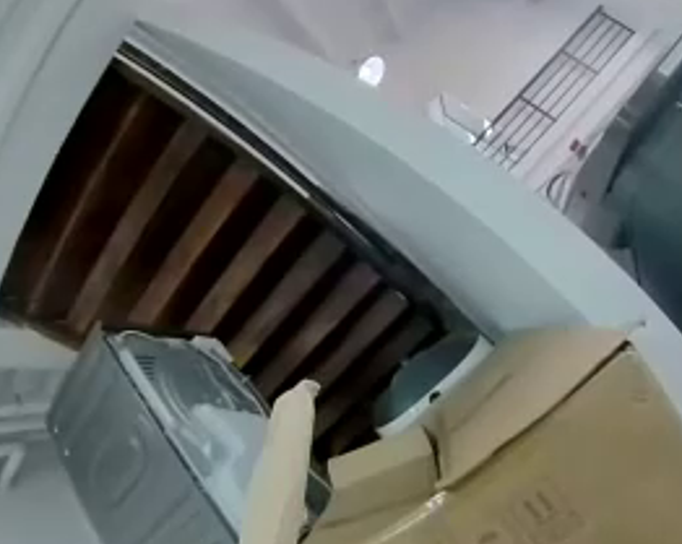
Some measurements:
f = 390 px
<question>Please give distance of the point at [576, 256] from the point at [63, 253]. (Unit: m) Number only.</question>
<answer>1.82</answer>
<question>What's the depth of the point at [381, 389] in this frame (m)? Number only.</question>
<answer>2.39</answer>
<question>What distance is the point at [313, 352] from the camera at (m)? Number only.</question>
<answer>2.25</answer>
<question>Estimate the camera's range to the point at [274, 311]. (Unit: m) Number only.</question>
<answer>2.08</answer>
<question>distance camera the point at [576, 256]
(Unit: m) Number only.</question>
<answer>0.61</answer>
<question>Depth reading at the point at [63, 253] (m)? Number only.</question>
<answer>1.51</answer>
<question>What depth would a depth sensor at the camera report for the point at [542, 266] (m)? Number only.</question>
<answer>0.62</answer>
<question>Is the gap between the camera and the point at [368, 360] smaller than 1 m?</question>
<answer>no</answer>
